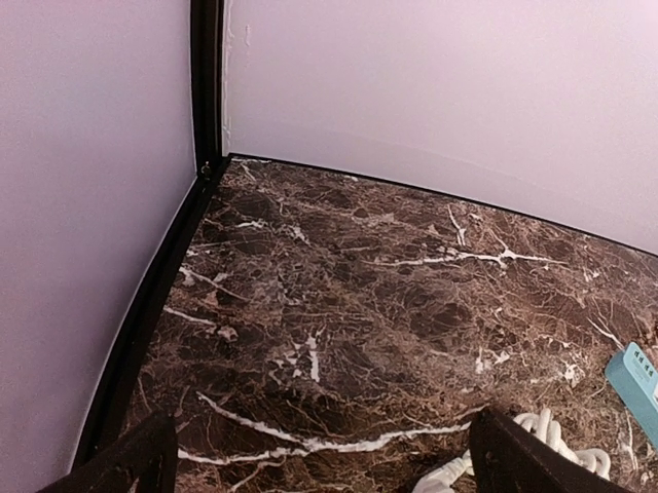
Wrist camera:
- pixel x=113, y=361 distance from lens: 9.8 in.
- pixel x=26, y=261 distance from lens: 6.1 in.
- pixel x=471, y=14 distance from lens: 11.6 in.
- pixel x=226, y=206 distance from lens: 14.5 in.
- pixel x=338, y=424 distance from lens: 9.2 in.
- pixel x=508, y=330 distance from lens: 12.3 in.
